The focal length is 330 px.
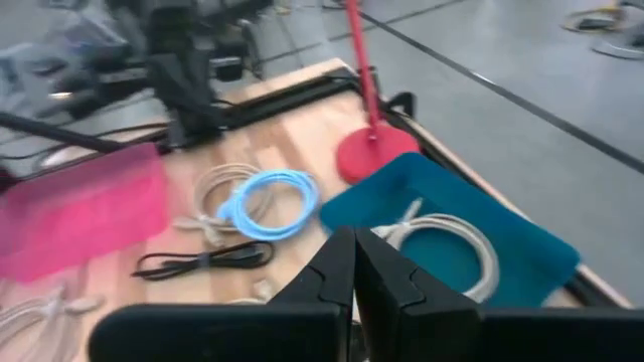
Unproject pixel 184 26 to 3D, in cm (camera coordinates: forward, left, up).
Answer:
(38.3, 16.4, 18.4)

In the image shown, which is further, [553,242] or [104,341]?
[553,242]

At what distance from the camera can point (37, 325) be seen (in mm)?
451

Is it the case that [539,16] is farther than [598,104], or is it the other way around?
[539,16]

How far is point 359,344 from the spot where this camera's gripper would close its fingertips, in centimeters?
30.8

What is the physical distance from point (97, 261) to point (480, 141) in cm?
193.2

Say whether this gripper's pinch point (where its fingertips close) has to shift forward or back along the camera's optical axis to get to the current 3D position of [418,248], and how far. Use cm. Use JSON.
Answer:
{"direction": "forward", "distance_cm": 34.3}

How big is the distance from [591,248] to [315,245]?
143.0 cm

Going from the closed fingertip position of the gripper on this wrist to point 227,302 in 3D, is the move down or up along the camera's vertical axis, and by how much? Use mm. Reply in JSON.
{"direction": "down", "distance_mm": 137}

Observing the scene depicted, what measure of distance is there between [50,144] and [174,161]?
1.098 feet

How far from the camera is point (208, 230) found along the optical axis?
20.09 inches

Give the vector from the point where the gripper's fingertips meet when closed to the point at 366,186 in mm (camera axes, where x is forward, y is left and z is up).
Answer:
(373, -53, 13)

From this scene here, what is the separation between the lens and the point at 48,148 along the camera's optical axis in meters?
0.74

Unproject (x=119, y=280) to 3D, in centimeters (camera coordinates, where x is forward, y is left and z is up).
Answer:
(48.7, 30.8, -14.7)

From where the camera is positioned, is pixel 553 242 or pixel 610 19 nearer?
pixel 553 242

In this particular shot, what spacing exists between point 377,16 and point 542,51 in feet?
5.55

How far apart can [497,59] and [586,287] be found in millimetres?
2662

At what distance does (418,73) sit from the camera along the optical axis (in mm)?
2581

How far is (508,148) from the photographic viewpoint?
1835mm

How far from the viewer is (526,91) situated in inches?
86.73

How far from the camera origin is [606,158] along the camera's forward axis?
5.523ft

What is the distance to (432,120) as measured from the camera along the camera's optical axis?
2119 millimetres

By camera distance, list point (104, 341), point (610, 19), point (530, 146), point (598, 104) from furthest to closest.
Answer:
point (610, 19)
point (598, 104)
point (530, 146)
point (104, 341)

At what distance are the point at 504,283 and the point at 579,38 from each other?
3158 mm

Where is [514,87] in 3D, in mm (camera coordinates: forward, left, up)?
(2254, -1330, 659)

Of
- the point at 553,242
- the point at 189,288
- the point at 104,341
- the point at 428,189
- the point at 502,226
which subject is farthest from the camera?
the point at 428,189

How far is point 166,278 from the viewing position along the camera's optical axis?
0.47 meters
